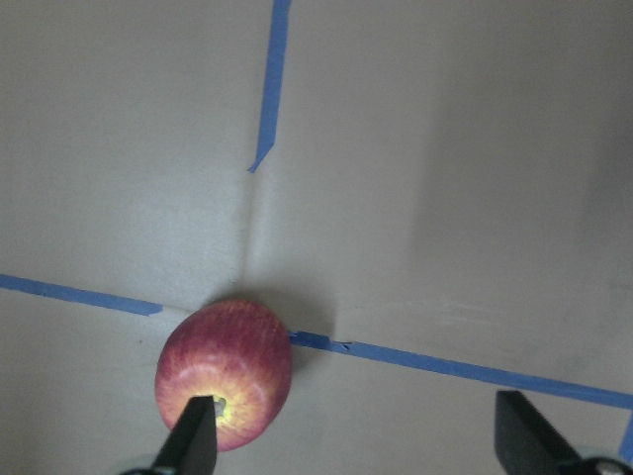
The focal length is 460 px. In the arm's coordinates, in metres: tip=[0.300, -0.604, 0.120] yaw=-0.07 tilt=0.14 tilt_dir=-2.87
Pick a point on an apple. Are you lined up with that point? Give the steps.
Apple: pixel (227, 353)
Going straight down, the gripper lands at: (364, 300)
Error right in the picture ≈ -0.068 m
Error up in the picture ≈ -0.013 m
Picture right, in the arm's axes = (cos(yaw), sin(yaw)) = (cos(-0.07), sin(-0.07)) = (0.998, -0.070)
Picture up, in the arm's axes = (-sin(yaw), cos(yaw)) = (0.070, 0.998)
Move = error right · picture right + error up · picture up = -0.068 · (0.998, -0.070) + (-0.013) · (0.070, 0.998) = (-0.069, -0.008) m
New position = tip + move = (0.300, -0.604) + (-0.069, -0.008) = (0.231, -0.612) m
Distance to move = √((-0.069)² + (-0.008)²) = 0.069 m
Lined up (within 0.02 m)? 0.069 ≥ 0.02, so no
